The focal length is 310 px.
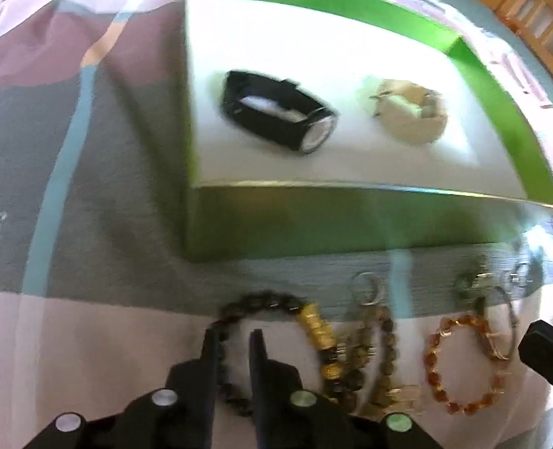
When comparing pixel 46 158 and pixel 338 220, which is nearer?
pixel 338 220

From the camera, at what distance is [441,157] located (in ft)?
0.79

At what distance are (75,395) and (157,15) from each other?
0.998 ft

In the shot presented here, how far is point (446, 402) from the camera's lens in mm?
154

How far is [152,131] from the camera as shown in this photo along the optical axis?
6.75 inches

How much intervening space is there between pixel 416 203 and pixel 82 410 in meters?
0.17

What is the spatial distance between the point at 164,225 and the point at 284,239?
0.06m

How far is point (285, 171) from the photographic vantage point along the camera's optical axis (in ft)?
0.60

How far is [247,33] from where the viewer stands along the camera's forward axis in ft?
0.76

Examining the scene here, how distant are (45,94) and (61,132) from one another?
0.159ft

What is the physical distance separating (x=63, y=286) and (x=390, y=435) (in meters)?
0.15

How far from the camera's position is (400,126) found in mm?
221

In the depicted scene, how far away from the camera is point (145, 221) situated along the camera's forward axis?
148 millimetres

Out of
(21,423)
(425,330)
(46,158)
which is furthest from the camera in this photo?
(425,330)

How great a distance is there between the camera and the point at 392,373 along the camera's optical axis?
0.499 feet

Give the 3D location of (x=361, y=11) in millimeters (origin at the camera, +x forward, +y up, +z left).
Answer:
(224, 190, -82)

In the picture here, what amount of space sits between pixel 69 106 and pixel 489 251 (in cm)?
33.1

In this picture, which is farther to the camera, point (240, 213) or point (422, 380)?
point (422, 380)

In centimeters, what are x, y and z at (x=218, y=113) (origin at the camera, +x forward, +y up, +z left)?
(19.0, 7.3, 3.5)

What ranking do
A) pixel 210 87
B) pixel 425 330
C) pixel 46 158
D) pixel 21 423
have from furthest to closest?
pixel 210 87 > pixel 425 330 > pixel 46 158 > pixel 21 423

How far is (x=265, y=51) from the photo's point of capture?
0.23 m

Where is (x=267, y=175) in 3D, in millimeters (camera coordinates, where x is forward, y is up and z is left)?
(179, 28, 5)

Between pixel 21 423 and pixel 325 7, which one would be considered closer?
pixel 21 423
